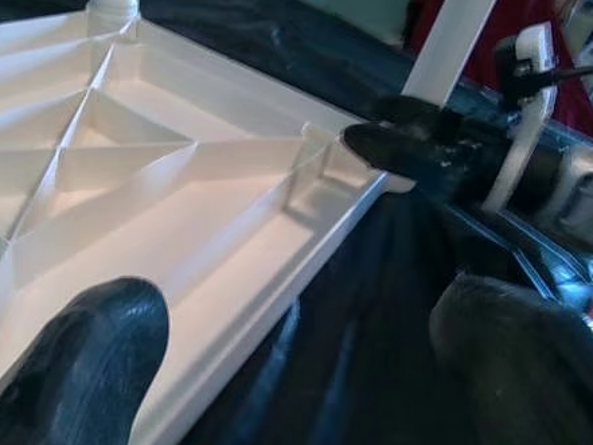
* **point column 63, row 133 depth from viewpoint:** 0.32 m.
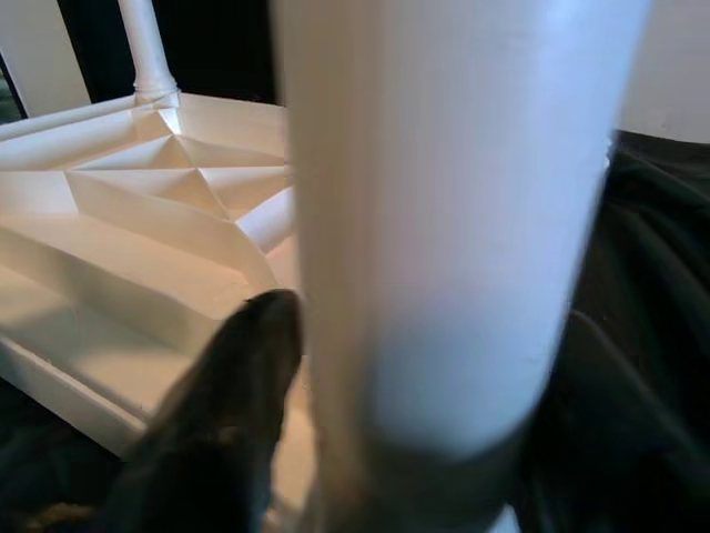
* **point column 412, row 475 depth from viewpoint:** 0.06 m.
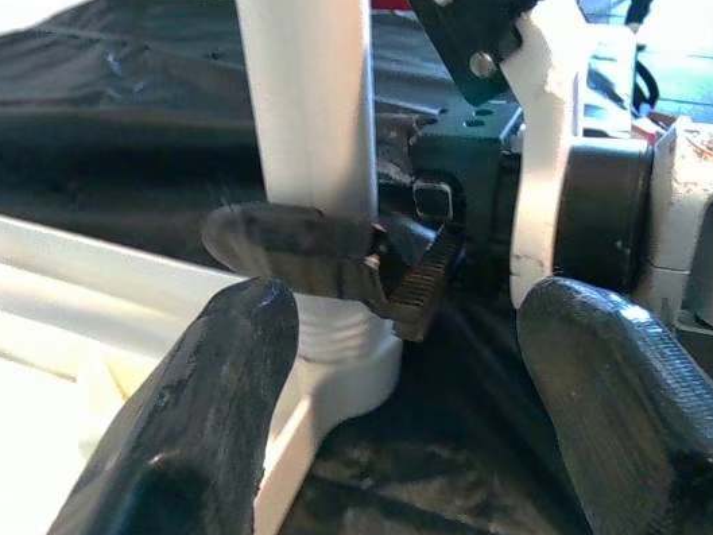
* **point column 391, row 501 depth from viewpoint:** 0.19 m.
